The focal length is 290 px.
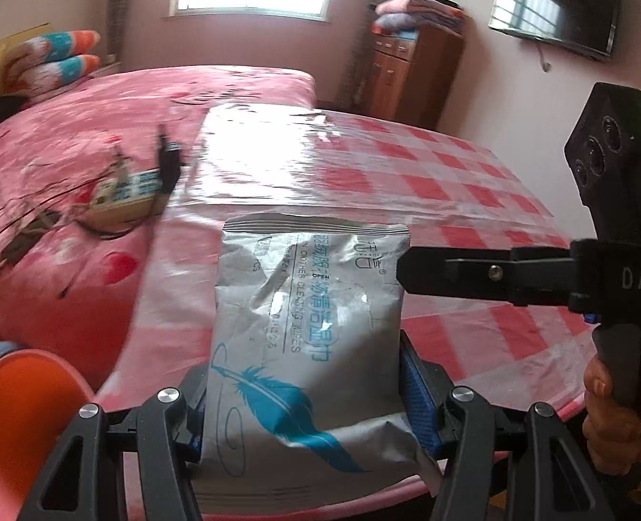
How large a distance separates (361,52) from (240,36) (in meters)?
1.08

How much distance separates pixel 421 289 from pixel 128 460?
0.529 feet

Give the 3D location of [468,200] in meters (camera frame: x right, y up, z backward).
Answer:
(0.204, 0.082, -0.361)

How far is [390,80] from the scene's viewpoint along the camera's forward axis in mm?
1593

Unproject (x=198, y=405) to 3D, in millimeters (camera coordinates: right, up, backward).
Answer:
(-37, -44, -75)

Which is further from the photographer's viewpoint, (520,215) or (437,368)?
(520,215)

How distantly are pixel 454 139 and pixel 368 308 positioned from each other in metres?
0.62

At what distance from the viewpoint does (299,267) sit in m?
0.11

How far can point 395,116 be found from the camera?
1.56m

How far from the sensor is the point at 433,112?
60.52 inches

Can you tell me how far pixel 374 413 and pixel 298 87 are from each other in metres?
1.24

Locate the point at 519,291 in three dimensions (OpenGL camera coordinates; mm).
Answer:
(59, -9, -72)

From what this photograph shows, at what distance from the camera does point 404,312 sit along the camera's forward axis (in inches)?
8.06

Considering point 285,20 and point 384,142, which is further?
point 285,20

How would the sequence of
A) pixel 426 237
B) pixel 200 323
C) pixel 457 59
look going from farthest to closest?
pixel 457 59, pixel 426 237, pixel 200 323

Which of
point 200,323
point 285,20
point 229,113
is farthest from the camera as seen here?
point 285,20

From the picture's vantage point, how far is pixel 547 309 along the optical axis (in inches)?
9.25

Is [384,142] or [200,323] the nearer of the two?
[200,323]

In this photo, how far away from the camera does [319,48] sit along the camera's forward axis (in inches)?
82.15

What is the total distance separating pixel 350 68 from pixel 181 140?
224.7cm

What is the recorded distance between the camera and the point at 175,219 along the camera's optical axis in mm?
232

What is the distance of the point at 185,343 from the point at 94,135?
0.78 metres

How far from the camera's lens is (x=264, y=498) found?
63mm
